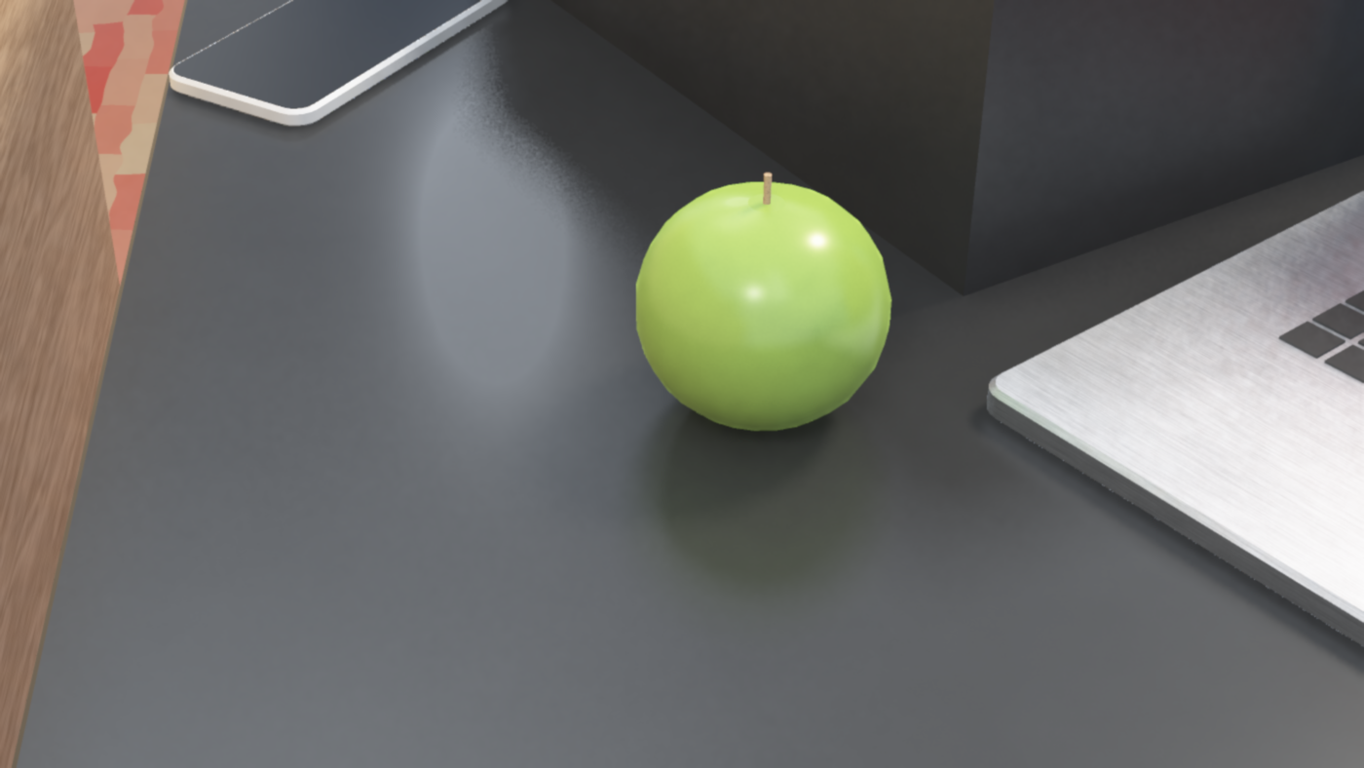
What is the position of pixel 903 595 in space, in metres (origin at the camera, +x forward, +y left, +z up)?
(0.631, -0.067, -0.063)

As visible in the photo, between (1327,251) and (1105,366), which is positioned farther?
(1327,251)

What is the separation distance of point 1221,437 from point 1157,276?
120mm

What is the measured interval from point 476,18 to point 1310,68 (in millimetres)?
369

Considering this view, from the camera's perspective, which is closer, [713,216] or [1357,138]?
[713,216]

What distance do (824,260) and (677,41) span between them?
0.264 metres

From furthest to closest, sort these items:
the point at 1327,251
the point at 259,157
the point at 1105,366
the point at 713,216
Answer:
the point at 259,157, the point at 1327,251, the point at 1105,366, the point at 713,216

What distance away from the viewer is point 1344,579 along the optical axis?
0.621 m

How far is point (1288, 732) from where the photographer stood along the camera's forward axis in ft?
1.917

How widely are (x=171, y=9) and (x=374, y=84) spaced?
5.724ft

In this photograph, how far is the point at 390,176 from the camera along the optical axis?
840 mm

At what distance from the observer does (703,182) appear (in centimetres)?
84.0

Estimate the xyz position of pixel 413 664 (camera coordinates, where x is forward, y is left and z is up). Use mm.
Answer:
(603, 77, -80)

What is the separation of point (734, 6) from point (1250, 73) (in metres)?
0.204

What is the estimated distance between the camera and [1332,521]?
643mm

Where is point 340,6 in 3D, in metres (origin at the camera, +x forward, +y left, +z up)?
(0.955, 0.155, 0.171)

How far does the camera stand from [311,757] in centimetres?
57.1

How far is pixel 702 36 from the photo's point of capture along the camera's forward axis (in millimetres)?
874

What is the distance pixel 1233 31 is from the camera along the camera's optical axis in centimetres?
78.2

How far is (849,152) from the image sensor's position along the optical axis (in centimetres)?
80.7

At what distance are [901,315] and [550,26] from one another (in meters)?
0.279

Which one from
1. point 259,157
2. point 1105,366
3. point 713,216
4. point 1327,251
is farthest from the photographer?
point 259,157

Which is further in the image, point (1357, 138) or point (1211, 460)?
point (1357, 138)
